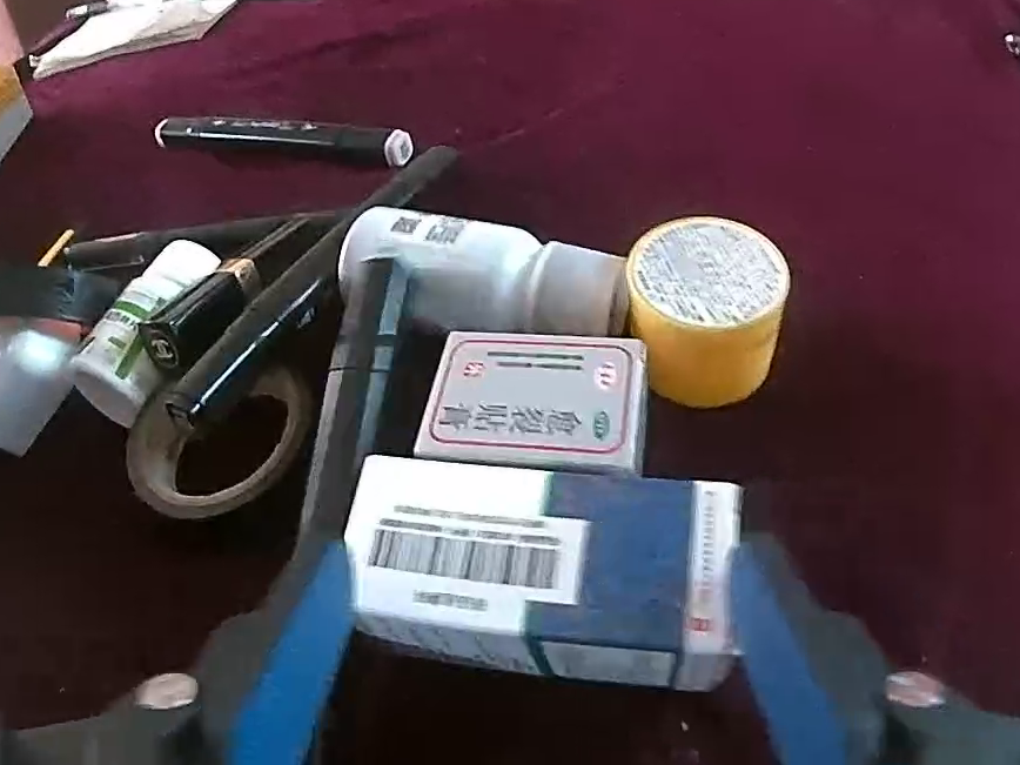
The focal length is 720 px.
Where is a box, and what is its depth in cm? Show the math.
Position in the image: (515, 398)
Edge pixels: (430, 393), (646, 407)
Size in pixels = √((646 − 430)² + (407 − 393)²) = 216 px
True size ≈ 4.7 cm
Depth = focal length × true size / size in pixels = 720 × 4.7 / 216 = 15.7 cm
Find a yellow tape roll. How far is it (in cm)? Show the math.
Position in the image: (710, 282)
Edge pixels: (707, 217), (707, 407)
Size in pixels = 407 − 217 = 190 px
True size ≈ 4.9 cm
Depth = focal length × true size / size in pixels = 720 × 4.9 / 190 = 18.6 cm
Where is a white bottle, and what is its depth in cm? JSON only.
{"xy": [116, 373], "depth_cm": 18.2}
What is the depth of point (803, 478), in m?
0.170
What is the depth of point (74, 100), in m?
0.397
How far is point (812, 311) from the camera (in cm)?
20.3
